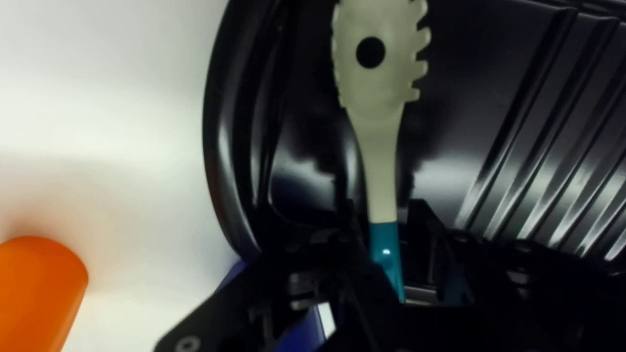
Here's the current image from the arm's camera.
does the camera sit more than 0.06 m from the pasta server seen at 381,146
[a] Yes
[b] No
a
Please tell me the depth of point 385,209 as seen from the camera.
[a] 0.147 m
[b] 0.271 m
a
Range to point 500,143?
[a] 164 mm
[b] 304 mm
a
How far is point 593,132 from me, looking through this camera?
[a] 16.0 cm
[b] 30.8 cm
a
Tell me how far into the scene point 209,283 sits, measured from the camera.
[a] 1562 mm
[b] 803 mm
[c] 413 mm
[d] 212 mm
d
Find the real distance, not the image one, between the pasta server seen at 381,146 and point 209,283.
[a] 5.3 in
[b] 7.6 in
a
